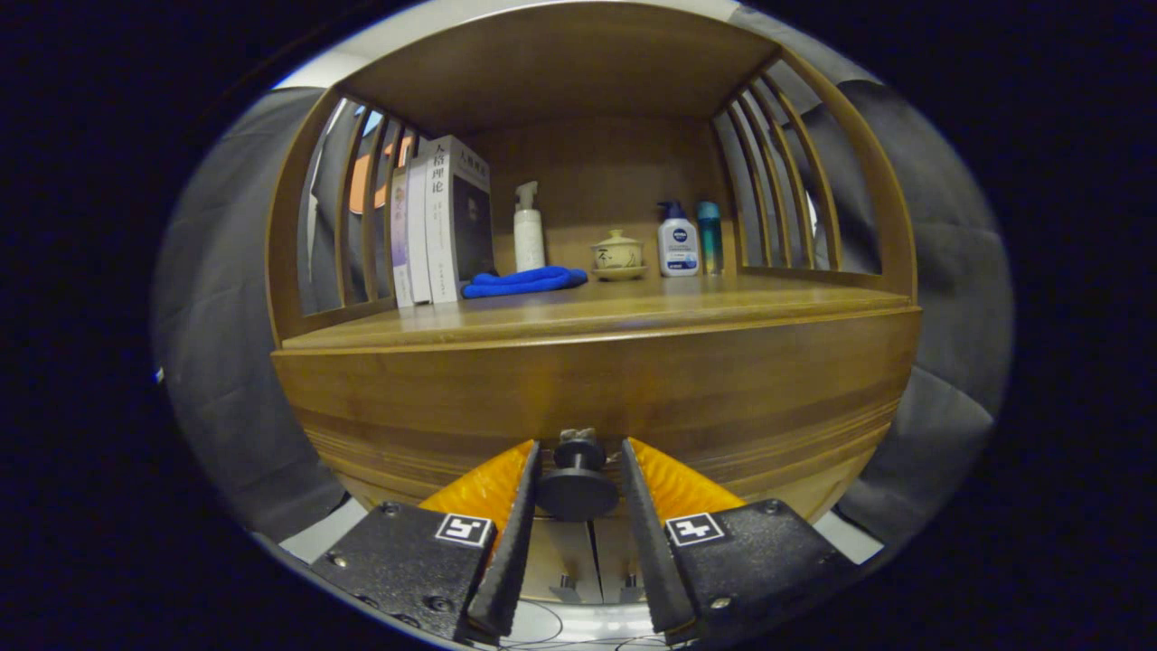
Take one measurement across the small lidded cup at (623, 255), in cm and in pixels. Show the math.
Real size: about 7.0 cm
Edge pixels: (593, 255), (642, 255)
Size in pixels = 642 - 593 = 49 px
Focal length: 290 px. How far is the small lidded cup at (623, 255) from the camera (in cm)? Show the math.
Depth = focal length * real size / size in pixels = 290 * 7.0 / 49 = 41.4 cm
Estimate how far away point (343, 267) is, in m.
0.244
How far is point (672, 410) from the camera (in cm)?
13.7
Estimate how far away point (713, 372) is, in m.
0.131
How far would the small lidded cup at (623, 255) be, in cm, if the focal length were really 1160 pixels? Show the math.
Depth = focal length * real size / size in pixels = 1160 * 7.0 / 49 = 165.7 cm
